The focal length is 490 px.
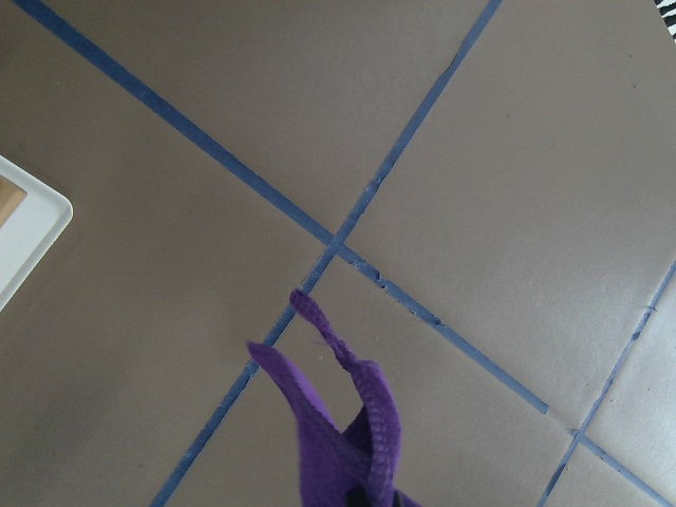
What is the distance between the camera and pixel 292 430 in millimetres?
390

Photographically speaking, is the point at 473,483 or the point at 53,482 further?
the point at 473,483

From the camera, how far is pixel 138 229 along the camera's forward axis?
1.032 feet

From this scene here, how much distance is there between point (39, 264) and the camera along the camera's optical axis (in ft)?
0.961

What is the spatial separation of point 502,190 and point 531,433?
0.873 ft

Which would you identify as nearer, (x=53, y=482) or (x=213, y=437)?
(x=53, y=482)

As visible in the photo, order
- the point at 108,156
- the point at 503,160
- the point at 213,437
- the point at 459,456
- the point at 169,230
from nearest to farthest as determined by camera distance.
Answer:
the point at 108,156
the point at 169,230
the point at 213,437
the point at 503,160
the point at 459,456

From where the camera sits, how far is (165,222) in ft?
1.054

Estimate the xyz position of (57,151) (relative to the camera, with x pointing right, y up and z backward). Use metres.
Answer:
(-0.165, 0.062, -0.288)

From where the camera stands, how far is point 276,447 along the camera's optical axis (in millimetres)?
385

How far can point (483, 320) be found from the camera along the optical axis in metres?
0.465

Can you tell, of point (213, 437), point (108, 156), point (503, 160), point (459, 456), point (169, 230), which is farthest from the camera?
point (459, 456)

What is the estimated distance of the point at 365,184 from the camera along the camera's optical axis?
0.384 metres

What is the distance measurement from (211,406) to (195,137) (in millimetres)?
189

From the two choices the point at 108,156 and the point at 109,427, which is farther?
the point at 109,427

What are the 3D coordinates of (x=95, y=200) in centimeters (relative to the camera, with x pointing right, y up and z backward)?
(-14.9, 3.4, -30.1)

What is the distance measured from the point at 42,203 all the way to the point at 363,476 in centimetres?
24.6

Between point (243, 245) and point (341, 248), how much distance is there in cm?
7.8

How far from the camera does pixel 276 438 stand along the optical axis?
0.384 m

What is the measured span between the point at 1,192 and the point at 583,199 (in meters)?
0.492

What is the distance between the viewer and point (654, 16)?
50.5 centimetres

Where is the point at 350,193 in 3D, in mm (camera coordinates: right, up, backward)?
(9, 48, -379)

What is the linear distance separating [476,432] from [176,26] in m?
0.435
